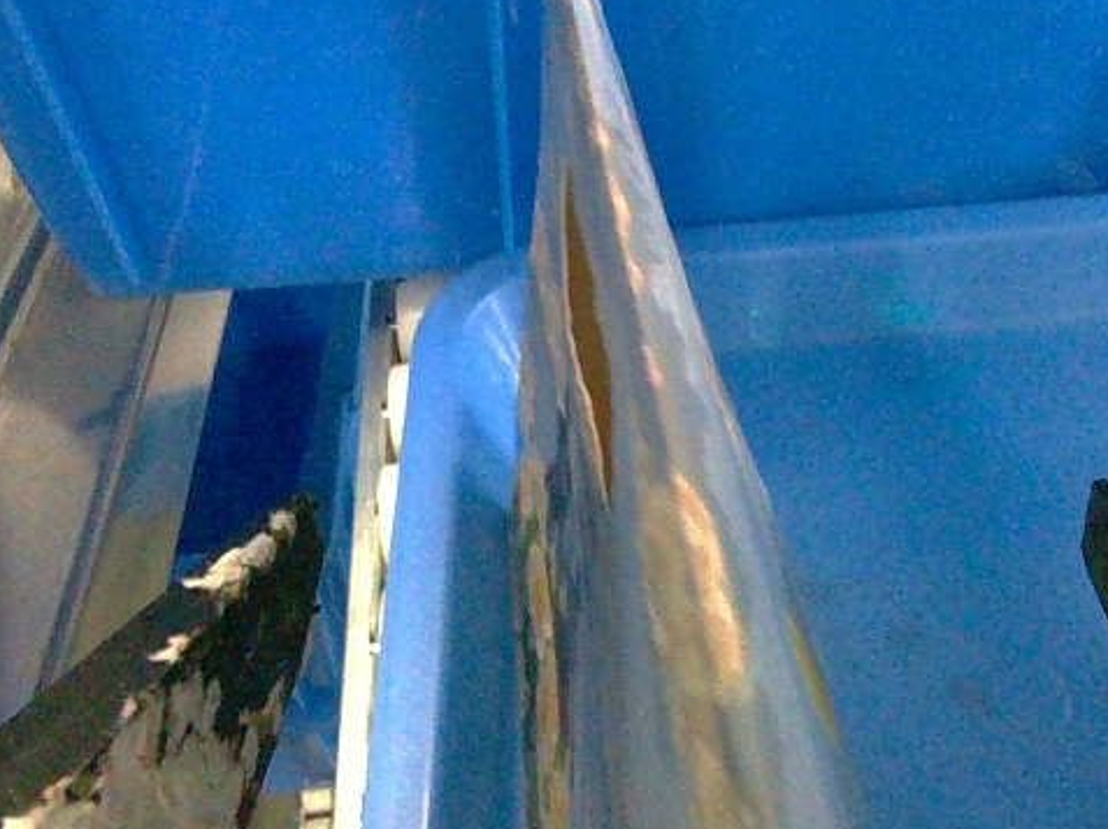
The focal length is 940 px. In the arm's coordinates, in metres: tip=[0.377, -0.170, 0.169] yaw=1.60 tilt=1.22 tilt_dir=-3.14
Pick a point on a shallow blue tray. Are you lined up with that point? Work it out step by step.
Shallow blue tray: at (939, 370)
Spot straight below the gripper: (659, 793)
Offset right in the image ≈ 0.087 m
Offset up in the image ≈ 0.113 m
Image right, in the arm's axes = (cos(yaw), sin(yaw)) = (cos(1.60), sin(1.60)) = (-0.029, 1.000)
Image up, in the arm's axes = (-sin(yaw), cos(yaw)) = (-1.000, -0.029)
Move = offset right · image right + offset up · image up = 0.087 · (-0.029, 1.000) + 0.113 · (-1.000, -0.029) = (-0.116, 0.084) m
Goal = tip + move = (0.377, -0.170) + (-0.116, 0.084) = (0.261, -0.086) m
Distance to move = √((-0.116)² + 0.084²) = 0.143 m
Lined up (within 0.02 m)? 0.143 ≥ 0.02, so no
